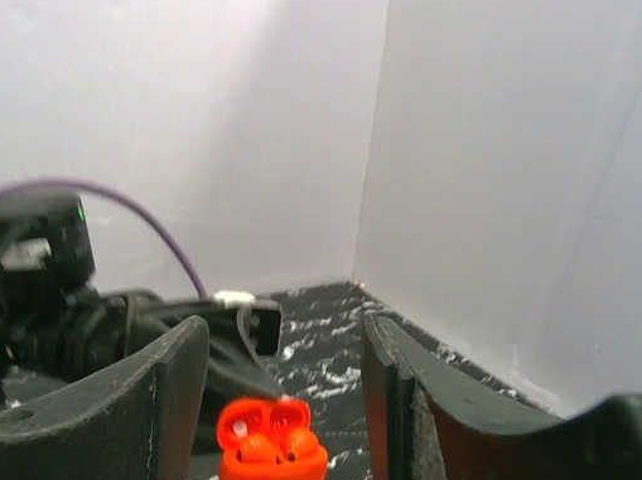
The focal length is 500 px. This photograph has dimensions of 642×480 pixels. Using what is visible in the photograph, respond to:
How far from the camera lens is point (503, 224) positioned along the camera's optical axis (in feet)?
2.276

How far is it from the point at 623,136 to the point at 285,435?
1.753 feet

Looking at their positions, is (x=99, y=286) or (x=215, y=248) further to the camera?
(x=215, y=248)

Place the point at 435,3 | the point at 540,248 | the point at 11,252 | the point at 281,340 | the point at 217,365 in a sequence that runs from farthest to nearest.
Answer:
the point at 435,3 → the point at 281,340 → the point at 540,248 → the point at 11,252 → the point at 217,365

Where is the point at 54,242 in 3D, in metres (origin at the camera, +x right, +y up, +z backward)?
(-0.150, -0.001, -0.276)

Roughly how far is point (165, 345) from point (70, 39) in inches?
24.56

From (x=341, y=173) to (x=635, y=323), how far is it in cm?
50.7

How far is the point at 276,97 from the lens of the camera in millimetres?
777

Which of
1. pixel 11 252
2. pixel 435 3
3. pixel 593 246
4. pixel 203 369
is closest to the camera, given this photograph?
pixel 203 369

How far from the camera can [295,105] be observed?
799mm

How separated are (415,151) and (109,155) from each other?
466 millimetres

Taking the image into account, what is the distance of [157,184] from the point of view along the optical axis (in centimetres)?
71.7

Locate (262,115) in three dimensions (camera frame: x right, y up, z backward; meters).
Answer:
(-0.090, 0.191, -0.773)

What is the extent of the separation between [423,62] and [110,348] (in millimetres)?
678

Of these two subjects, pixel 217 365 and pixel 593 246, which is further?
pixel 593 246

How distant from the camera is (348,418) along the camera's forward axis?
55.3 centimetres

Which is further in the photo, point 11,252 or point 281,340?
point 281,340

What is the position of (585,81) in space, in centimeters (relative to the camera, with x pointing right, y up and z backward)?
(30.9, 18.5, -59.1)

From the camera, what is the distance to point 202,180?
0.753m

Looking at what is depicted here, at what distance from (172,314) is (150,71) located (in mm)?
504

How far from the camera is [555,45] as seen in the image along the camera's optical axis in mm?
619

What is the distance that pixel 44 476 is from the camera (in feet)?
0.164

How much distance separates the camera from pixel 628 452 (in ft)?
0.108
